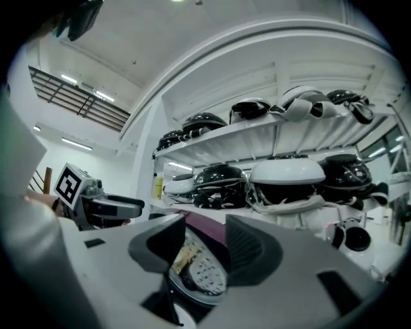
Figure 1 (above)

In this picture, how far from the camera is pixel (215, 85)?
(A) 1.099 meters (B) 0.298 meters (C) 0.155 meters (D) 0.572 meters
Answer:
A
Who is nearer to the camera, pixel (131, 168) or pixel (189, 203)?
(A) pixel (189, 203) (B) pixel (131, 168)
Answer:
A
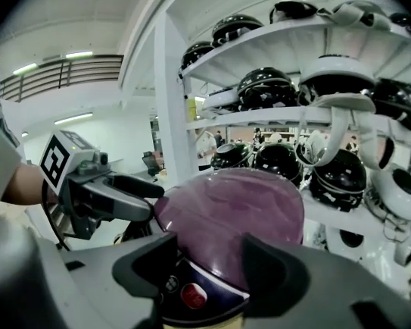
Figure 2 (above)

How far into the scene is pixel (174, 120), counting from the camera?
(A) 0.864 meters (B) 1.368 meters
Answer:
A
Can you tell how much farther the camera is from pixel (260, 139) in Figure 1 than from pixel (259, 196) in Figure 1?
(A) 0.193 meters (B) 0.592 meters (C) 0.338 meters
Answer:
A
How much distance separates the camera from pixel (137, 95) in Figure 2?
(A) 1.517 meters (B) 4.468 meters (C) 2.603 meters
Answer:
C
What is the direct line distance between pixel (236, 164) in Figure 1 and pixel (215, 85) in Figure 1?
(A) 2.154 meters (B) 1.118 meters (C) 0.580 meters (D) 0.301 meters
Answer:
B
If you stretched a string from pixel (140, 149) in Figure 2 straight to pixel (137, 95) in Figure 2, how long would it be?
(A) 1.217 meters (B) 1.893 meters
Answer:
B
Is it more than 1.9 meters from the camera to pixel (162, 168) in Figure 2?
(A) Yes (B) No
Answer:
A
